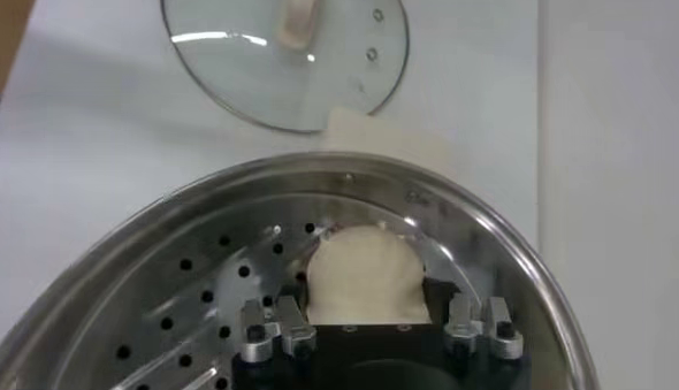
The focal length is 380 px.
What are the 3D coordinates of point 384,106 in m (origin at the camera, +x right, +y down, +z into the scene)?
(0.055, -0.106, 0.454)

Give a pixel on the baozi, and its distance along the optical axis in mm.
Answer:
(365, 277), 233 mm

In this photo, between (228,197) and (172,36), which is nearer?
(228,197)

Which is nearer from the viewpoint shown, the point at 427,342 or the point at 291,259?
the point at 427,342

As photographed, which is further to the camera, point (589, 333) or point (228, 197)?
point (589, 333)

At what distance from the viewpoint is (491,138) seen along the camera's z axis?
49.4cm

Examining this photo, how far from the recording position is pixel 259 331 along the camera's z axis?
0.15 metres

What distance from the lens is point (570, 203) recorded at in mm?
474

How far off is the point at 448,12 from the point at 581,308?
1.358ft

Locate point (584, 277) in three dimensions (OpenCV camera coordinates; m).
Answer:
(0.290, 0.098, 0.435)

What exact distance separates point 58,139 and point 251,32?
0.715ft

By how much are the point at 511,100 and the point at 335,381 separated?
1.621ft

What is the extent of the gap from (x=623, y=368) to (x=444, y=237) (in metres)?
0.29

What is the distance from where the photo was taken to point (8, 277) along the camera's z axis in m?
0.32

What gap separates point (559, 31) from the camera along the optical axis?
55.0 centimetres

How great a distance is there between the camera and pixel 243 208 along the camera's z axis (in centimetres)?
23.1

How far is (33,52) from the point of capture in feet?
1.18

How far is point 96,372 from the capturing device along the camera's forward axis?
7.77 inches
